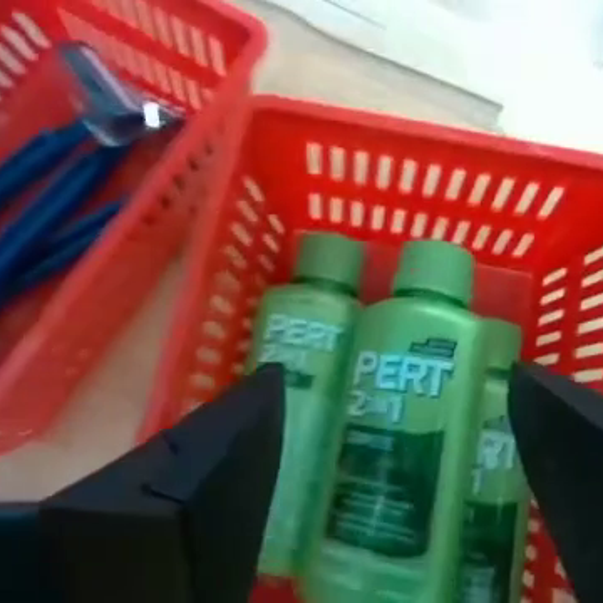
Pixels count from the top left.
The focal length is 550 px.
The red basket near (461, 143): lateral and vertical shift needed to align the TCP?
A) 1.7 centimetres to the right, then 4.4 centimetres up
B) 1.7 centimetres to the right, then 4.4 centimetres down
A
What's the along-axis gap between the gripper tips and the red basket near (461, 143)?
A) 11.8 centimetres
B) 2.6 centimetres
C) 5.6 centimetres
C
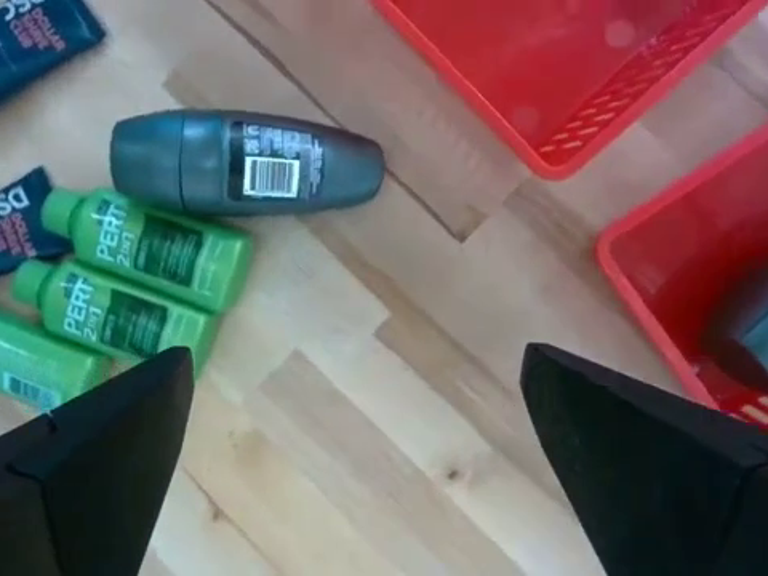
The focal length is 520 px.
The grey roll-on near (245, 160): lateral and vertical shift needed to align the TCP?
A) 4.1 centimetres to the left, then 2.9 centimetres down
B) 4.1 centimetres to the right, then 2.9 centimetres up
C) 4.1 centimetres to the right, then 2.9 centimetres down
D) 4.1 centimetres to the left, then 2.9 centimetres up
D
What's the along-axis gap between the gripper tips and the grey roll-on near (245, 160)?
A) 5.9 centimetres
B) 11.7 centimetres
B
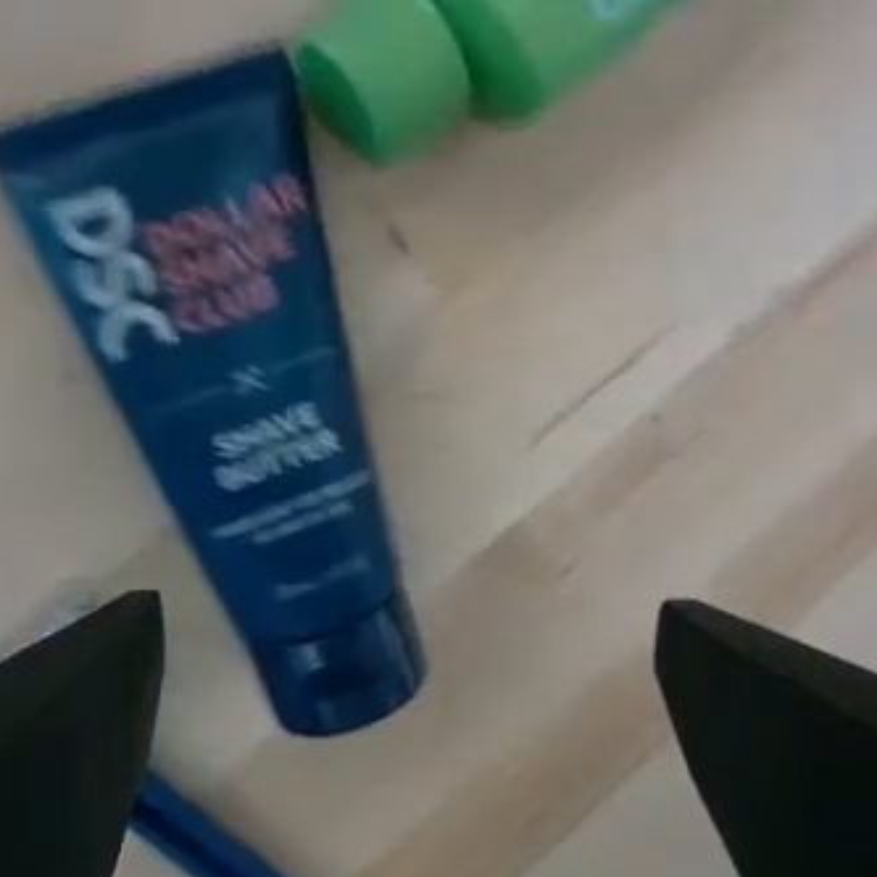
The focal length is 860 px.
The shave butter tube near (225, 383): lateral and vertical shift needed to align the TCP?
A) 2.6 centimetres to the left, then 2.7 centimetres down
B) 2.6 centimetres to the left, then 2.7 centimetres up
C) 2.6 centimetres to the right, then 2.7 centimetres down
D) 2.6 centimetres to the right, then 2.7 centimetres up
B
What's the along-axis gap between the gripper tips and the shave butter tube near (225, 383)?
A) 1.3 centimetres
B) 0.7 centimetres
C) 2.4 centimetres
C
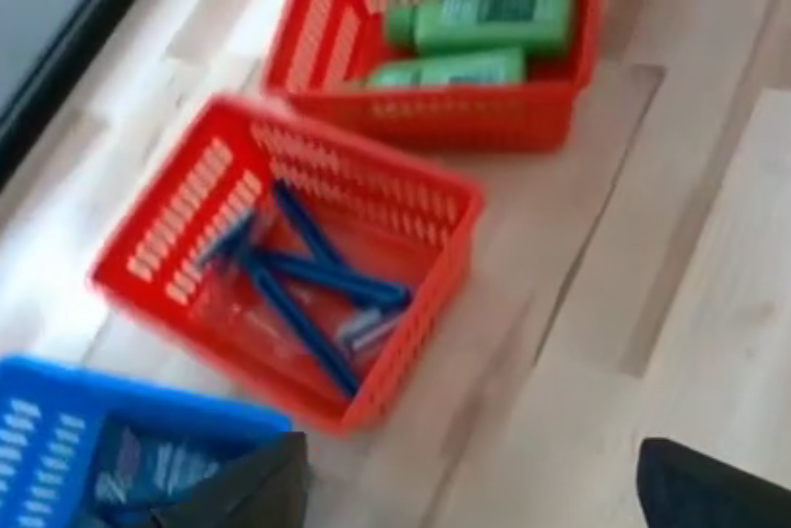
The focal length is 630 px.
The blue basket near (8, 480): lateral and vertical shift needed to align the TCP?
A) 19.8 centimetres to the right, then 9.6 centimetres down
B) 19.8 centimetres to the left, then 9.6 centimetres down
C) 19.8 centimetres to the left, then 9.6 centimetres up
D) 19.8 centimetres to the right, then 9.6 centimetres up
B
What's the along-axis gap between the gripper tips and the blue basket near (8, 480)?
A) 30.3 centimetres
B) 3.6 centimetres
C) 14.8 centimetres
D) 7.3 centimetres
C
